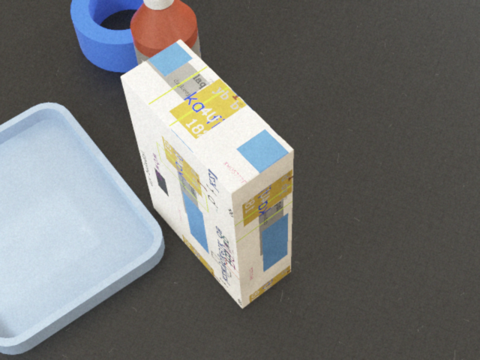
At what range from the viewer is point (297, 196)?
0.871 meters

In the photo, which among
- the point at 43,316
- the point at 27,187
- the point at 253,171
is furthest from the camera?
the point at 27,187

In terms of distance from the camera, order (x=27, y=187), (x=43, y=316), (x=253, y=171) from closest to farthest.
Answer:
(x=253, y=171), (x=43, y=316), (x=27, y=187)

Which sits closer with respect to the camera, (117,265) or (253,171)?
(253,171)

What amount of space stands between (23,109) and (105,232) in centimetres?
19.1

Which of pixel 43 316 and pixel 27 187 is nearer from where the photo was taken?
pixel 43 316

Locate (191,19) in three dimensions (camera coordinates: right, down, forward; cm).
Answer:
(-4.8, -16.0, 84.6)

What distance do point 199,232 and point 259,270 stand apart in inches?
2.53

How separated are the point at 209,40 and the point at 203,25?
0.92 inches

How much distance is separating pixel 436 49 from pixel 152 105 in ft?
1.387

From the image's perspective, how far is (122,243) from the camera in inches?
33.36

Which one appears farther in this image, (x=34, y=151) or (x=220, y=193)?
(x=34, y=151)

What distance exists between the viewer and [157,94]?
0.677 metres

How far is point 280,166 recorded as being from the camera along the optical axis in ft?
2.133

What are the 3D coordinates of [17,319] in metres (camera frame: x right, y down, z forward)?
(-0.211, 0.132, 0.809)

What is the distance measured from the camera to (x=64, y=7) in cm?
102.2

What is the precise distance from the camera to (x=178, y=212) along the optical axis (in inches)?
31.36

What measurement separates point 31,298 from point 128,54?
29.0cm

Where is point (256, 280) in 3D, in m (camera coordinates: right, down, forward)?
(0.015, 0.092, 0.780)

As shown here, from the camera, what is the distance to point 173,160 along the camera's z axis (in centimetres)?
70.5

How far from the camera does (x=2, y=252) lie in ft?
2.781

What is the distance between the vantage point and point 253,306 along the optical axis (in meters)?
0.810

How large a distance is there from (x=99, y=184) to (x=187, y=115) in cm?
24.9
